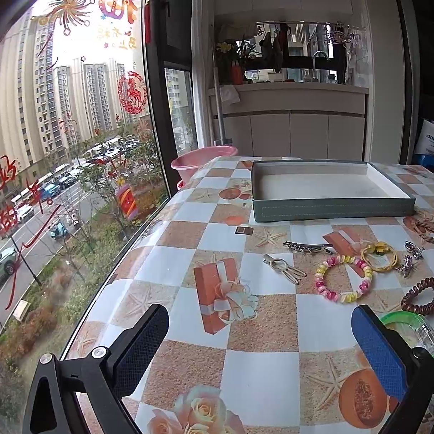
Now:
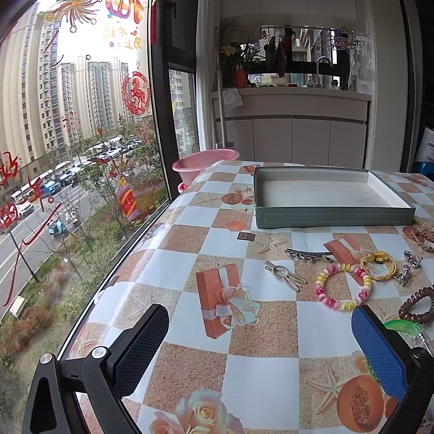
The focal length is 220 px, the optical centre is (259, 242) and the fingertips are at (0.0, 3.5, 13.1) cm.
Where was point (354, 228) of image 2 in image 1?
[353, 219]
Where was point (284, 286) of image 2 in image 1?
[283, 279]
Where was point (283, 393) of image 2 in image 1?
[283, 389]
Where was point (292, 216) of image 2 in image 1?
[291, 209]
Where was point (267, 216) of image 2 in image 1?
[264, 209]
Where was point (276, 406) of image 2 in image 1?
[276, 402]
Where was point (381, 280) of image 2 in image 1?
[382, 271]
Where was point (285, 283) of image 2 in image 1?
[284, 276]
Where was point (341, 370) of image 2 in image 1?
[343, 364]
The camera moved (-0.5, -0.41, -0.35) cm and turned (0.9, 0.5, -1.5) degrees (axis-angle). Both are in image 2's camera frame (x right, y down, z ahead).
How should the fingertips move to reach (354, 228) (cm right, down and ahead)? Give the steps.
Match in image 1: (353, 219)
Lens distortion: small
Corrected for the turn = (353, 219) rotated by (-0.9, -0.5, 1.5) degrees = (351, 225)
Disparity in x = 351 − 354 = -3 px, too small to triangulate
Estimated depth ≈ 33.6 cm
Right of the camera ≈ 15.5 cm
Down from the camera ≈ -2.4 cm
From the fingertips = (right, down, depth) − fingertips = (15.5, -2.4, 33.6) − (0.0, 3.5, 13.1) = (15.5, -5.9, 20.5) cm
Between the fingers? no
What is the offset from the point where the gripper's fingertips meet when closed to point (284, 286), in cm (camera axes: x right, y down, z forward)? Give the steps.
Match in image 1: (283, 279)
Lens distortion: small
Corrected for the turn = (283, 279) rotated by (-0.9, -0.5, 1.5) degrees = (280, 283)
Disparity in x = 280 − 284 = -4 px, too small to triangulate
Estimated depth ≈ 24.3 cm
Right of the camera = (x − centre x) × depth / focal length = (284 − 259) × 24.3 / 220 = 2.8 cm
Down from the camera = (y − centre y) × depth / focal length = (286 − 242) × 24.3 / 220 = 4.9 cm
From the fingertips = (right, down, depth) − fingertips = (2.8, 4.9, 24.3) − (0.0, 3.5, 13.1) = (2.8, 1.4, 11.2) cm
Between the fingers? no
